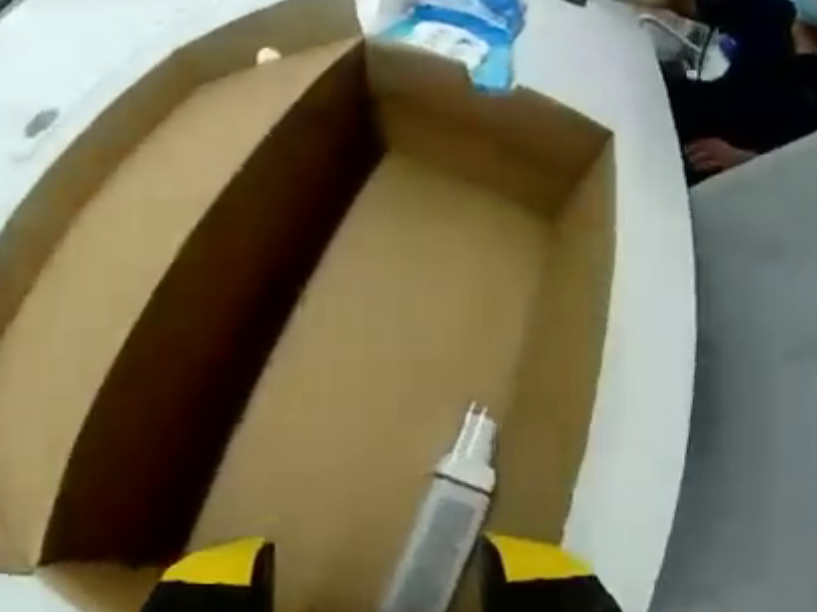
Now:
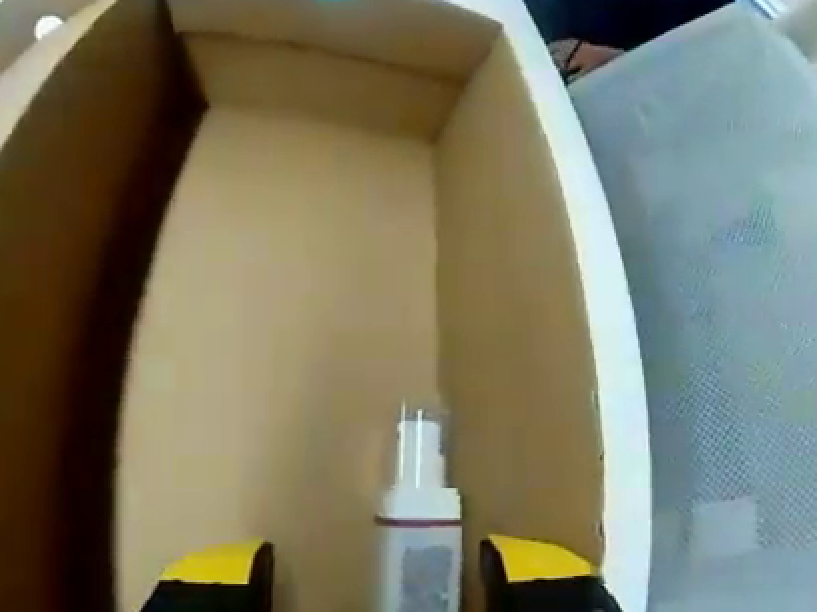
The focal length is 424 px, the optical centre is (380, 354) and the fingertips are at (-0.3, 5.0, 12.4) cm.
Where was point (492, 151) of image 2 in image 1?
[582, 240]
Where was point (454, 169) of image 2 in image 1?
[558, 246]
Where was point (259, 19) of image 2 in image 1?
[433, 95]
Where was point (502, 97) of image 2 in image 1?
[597, 197]
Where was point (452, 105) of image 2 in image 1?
[567, 192]
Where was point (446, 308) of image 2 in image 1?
[527, 347]
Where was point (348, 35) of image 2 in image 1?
[496, 123]
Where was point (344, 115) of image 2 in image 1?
[486, 183]
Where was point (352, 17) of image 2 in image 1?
[500, 111]
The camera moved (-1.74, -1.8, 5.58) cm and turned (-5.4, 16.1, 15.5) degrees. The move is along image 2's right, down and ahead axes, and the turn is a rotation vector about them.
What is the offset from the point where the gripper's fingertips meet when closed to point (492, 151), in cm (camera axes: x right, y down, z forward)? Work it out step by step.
In image 1: (582, 240)
Lens distortion: too large to triangulate
Estimated depth ≈ 14.8 cm
Right of the camera ≈ 4.4 cm
Down from the camera ≈ -7.9 cm
Offset = (right, down, depth) - fingertips = (4.4, -7.9, 14.8) - (-0.3, 5.0, 12.4) = (4.7, -12.9, 2.4) cm
Would the fingertips close on that exact spot? no
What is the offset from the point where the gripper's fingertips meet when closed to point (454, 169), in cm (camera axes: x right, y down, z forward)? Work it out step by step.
In image 1: (558, 246)
Lens distortion: too large to triangulate
Estimated depth ≈ 18.2 cm
Right of the camera ≈ 3.4 cm
Down from the camera ≈ -8.6 cm
Offset = (right, down, depth) - fingertips = (3.4, -8.6, 18.2) - (-0.3, 5.0, 12.4) = (3.7, -13.6, 5.8) cm
Would the fingertips close on that exact spot? no
